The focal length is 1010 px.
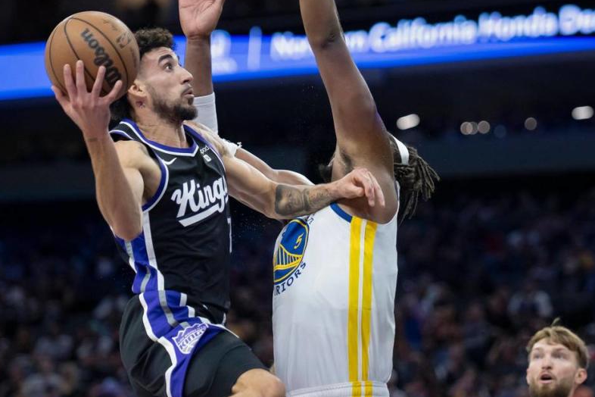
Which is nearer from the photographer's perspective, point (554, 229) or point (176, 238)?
point (176, 238)

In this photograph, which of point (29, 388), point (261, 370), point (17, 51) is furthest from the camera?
point (17, 51)

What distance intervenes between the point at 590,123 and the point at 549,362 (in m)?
12.8

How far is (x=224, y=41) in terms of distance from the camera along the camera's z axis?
14501 mm

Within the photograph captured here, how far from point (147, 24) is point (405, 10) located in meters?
4.55

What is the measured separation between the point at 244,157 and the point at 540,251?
9.61 m

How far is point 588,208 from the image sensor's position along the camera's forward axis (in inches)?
581

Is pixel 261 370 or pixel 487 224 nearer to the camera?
pixel 261 370

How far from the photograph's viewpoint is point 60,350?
14.1 meters

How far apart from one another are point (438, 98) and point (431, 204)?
1858mm

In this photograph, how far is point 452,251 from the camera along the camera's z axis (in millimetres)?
14249

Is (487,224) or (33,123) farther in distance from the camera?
(33,123)

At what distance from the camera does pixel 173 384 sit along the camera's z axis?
3737 mm

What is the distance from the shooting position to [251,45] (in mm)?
14391

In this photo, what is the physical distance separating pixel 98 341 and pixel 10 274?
4240 millimetres

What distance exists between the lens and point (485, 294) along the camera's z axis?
1314 centimetres

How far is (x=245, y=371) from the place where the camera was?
12.2ft

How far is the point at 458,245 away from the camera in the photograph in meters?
14.5

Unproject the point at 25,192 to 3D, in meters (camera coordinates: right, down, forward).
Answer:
(-5.62, -0.13, 20.95)

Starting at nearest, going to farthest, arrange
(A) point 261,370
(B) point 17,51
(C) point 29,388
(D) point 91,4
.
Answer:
(A) point 261,370 → (C) point 29,388 → (B) point 17,51 → (D) point 91,4

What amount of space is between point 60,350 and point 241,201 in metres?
10.3

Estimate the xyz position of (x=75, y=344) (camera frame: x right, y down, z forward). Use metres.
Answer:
(-3.11, 2.04, 14.18)

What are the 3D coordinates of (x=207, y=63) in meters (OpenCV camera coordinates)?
(-0.42, -0.64, 4.74)
